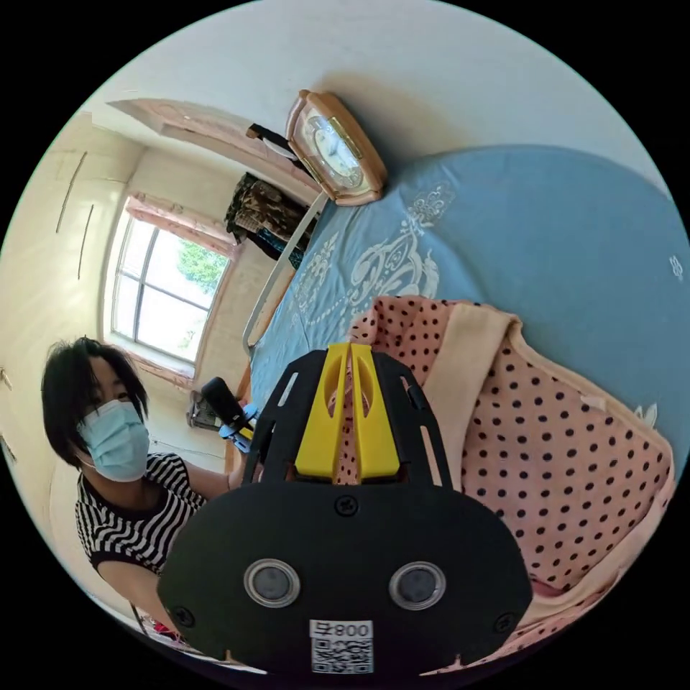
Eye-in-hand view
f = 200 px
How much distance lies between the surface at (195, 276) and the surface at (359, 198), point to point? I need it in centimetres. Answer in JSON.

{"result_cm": 375.3}

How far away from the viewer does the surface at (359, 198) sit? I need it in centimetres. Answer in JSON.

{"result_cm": 59.9}

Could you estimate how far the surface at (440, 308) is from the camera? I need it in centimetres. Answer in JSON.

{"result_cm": 22.0}

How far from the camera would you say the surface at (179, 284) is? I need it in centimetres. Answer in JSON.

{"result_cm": 288.3}

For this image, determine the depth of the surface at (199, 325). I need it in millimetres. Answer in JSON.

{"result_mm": 3484}

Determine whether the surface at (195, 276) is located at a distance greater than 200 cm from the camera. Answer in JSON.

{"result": true}

